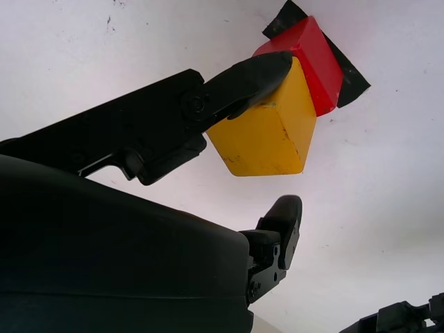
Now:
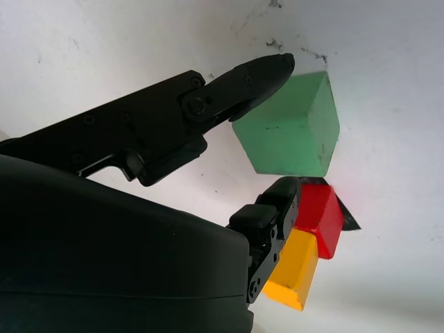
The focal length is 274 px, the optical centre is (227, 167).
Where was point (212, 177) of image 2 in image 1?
hidden
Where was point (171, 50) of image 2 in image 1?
out of view
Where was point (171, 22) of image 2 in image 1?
out of view
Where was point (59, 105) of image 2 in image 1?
[12, 74]
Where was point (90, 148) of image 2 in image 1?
on the gripper
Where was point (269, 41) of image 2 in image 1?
out of view
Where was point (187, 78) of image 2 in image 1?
on the gripper
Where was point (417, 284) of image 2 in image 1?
out of view
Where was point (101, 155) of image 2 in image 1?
on the gripper
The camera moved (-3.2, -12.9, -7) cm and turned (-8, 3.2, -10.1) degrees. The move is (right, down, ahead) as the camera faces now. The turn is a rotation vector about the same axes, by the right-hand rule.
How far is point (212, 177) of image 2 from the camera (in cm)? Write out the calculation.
Match in image 1: hidden, so can't triangulate
Estimated depth: about 34.1 cm
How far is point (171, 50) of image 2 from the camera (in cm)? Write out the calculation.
Match in image 1: out of view, so can't triangulate
Estimated depth: about 22.2 cm
